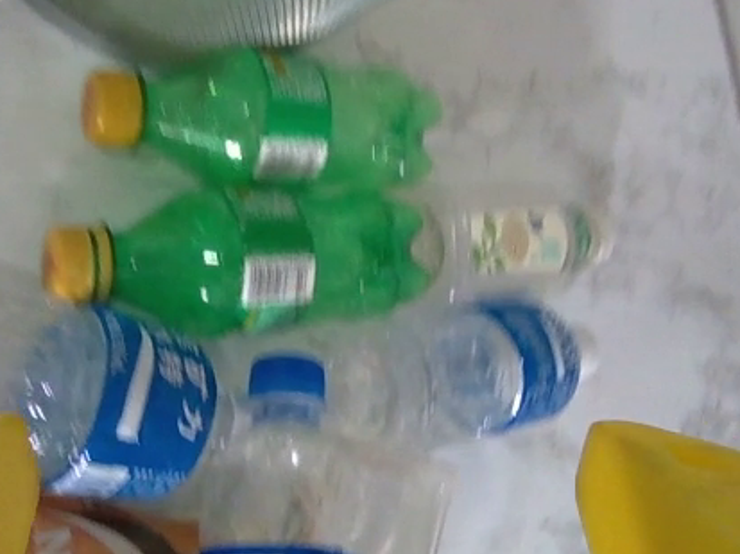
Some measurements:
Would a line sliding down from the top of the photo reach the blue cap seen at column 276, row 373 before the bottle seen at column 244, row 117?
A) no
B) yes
A
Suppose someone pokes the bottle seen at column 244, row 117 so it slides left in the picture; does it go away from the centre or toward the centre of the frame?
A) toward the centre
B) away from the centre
B
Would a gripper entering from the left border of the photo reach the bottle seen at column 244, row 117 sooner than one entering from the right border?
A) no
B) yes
B
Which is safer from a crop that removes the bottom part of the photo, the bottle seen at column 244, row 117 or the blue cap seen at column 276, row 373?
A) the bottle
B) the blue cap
A
